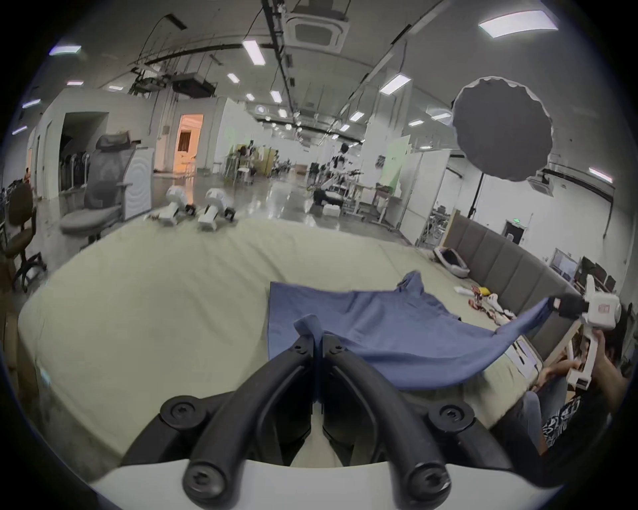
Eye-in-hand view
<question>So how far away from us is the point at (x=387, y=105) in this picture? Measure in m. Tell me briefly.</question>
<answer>The point at (x=387, y=105) sits 4.753m from the camera.</answer>
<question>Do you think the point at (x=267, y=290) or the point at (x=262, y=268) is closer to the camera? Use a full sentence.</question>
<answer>The nearer to the camera, of the point at (x=267, y=290) and the point at (x=262, y=268), is the point at (x=267, y=290).</answer>
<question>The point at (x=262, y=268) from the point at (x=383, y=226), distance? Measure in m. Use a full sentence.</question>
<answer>A string stretched from the point at (x=262, y=268) to the point at (x=383, y=226) would measure 3.883m.</answer>
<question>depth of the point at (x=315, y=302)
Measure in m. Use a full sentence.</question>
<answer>The range from the camera to the point at (x=315, y=302) is 0.490m.</answer>
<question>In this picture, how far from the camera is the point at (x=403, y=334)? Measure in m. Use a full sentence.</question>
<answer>Relative to the camera, the point at (x=403, y=334) sits at a depth of 0.445m.</answer>
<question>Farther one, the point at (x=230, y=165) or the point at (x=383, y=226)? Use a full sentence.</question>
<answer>In this photo, of the point at (x=230, y=165) and the point at (x=383, y=226), the more distant one is the point at (x=230, y=165).</answer>
